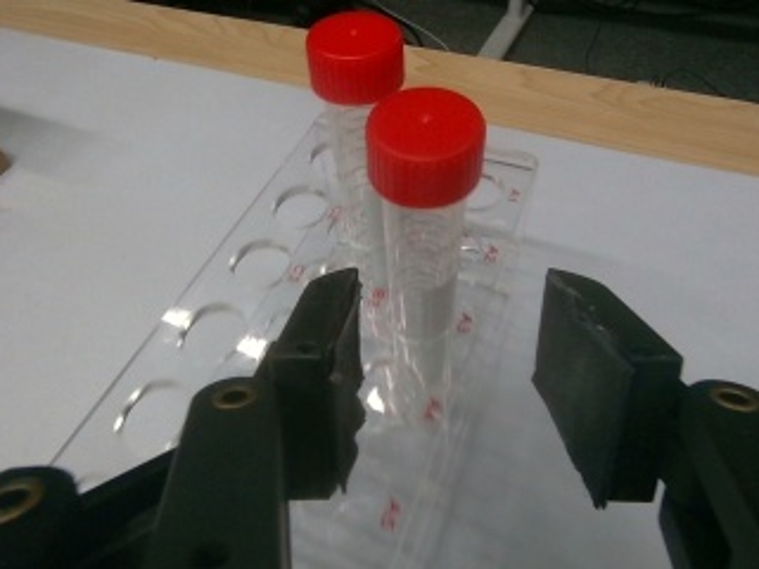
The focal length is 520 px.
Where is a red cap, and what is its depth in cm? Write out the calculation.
Location: (428, 122)
Edge pixels: (426, 88), (426, 207)
Apparent span = 207 - 88 = 119 px
True span ≈ 2.1 cm
Distance = focal length * true span / apparent span = 520 * 2.1 / 119 = 9.2 cm
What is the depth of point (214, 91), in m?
0.32
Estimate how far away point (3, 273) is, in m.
0.24
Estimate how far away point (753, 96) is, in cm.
124.6
